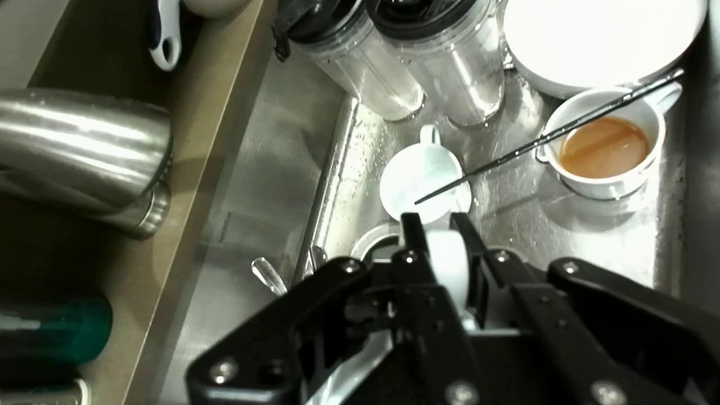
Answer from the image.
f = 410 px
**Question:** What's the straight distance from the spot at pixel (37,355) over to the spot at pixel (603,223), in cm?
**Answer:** about 50.4 centimetres

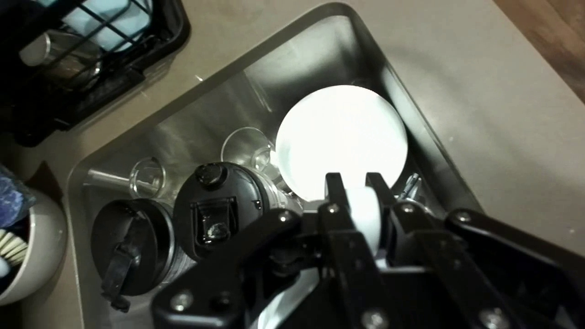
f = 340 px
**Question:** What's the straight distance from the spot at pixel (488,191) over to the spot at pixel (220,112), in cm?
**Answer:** about 31.2 centimetres

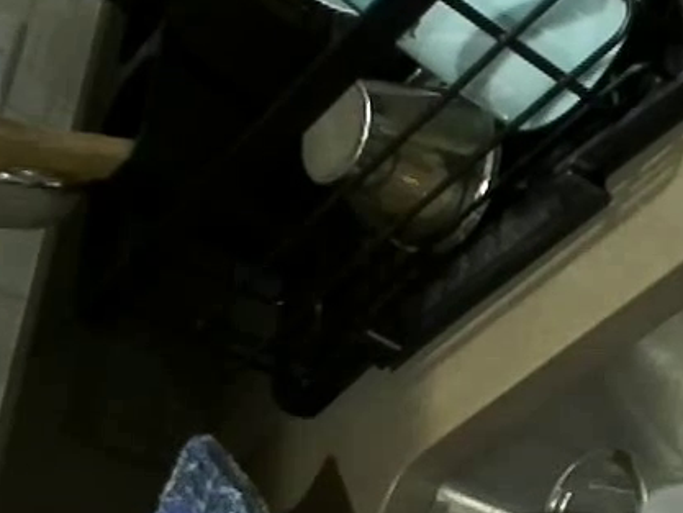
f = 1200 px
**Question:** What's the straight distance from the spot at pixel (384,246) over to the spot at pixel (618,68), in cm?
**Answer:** about 14.1 centimetres

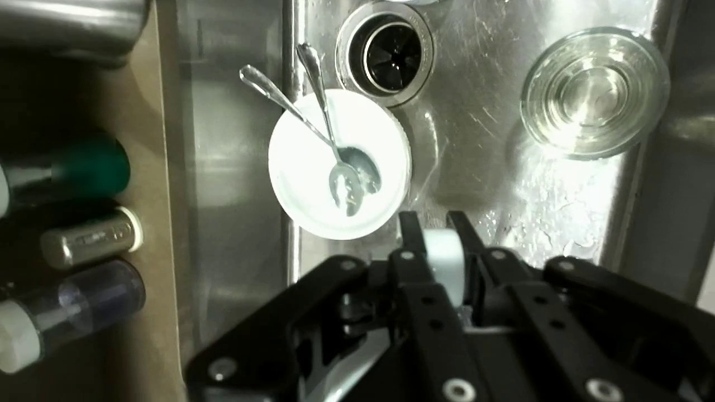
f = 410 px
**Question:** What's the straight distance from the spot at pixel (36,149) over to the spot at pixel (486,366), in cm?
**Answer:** about 38.9 centimetres

